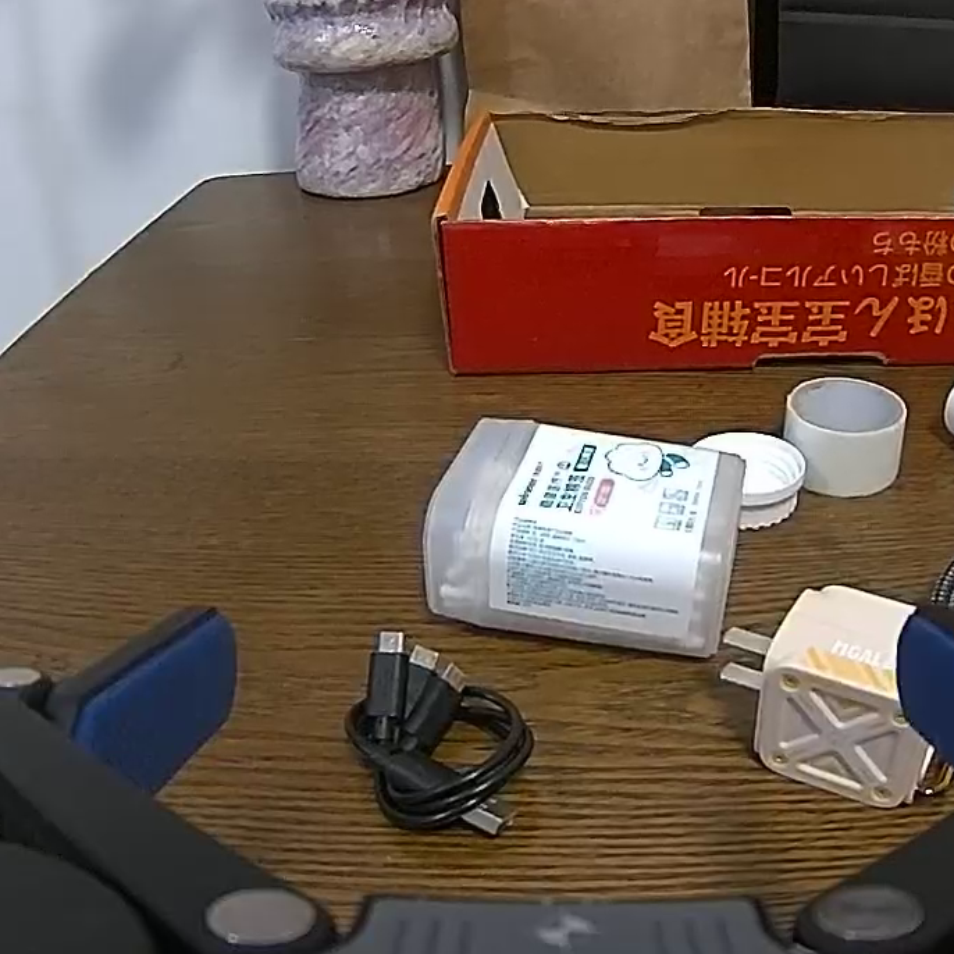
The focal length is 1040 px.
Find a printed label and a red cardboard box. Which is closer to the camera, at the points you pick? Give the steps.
Printed label: pixel (601, 519), depth ≈ 27.7 cm
Red cardboard box: pixel (701, 242), depth ≈ 42.3 cm
Depths: 27.7 < 42.3
Answer: printed label
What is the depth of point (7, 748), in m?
0.076
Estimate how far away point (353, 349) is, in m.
0.488
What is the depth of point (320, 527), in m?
0.350
